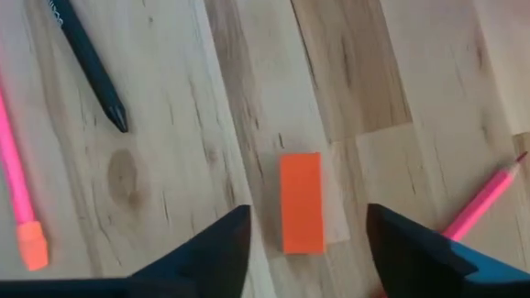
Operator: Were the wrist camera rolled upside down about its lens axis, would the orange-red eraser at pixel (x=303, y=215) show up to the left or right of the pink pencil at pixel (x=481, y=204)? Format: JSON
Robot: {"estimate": "right"}
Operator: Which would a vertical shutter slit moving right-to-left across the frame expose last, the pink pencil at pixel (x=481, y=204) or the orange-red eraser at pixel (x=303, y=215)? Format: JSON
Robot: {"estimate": "the orange-red eraser"}
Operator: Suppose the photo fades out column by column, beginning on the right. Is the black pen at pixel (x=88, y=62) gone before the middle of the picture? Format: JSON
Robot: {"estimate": "no"}
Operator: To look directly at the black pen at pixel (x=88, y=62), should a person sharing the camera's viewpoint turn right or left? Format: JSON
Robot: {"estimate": "left"}
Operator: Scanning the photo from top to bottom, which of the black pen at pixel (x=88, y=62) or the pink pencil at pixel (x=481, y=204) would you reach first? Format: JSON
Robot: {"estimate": "the black pen"}
